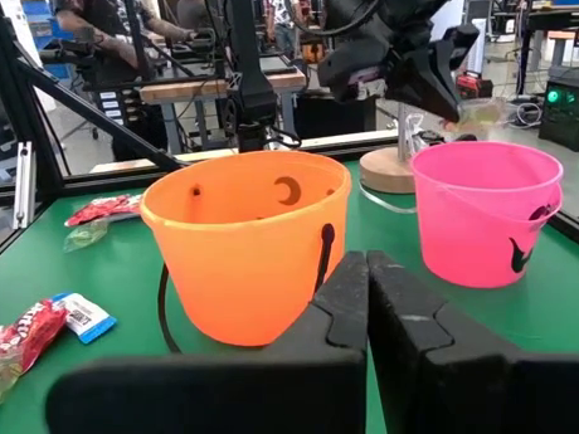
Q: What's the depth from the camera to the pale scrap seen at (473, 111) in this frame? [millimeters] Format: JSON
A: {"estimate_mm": 401}
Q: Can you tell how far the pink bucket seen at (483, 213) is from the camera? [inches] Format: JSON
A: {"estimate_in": 14.3}
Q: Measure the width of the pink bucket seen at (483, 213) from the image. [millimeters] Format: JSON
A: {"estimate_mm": 124}
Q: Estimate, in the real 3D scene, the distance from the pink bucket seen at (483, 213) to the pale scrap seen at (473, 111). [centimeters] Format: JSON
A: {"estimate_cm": 10.6}
